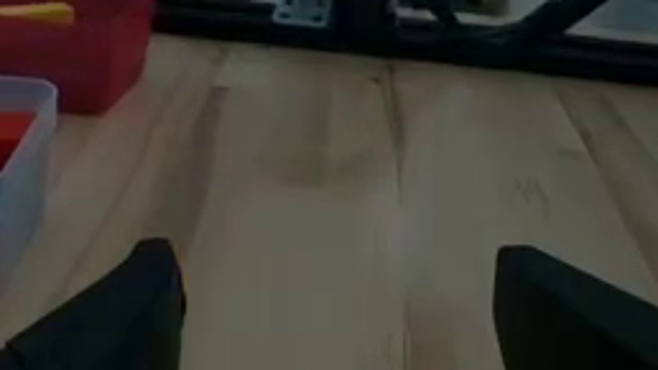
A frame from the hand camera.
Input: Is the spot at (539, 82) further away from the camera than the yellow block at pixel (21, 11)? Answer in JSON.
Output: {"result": true}
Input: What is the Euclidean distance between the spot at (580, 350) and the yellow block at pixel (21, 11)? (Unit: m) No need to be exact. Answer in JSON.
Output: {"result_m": 0.56}
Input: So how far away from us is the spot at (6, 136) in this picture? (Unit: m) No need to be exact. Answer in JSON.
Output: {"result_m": 0.40}
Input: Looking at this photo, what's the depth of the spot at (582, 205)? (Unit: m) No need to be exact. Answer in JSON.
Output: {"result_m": 0.52}
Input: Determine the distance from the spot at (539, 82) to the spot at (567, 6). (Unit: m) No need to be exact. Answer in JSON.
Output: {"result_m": 0.08}
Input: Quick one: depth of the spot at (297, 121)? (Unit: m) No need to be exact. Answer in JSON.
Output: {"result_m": 0.59}
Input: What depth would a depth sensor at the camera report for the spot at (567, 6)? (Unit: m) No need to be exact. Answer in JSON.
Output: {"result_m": 0.73}
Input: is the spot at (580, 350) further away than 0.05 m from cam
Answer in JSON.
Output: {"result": true}
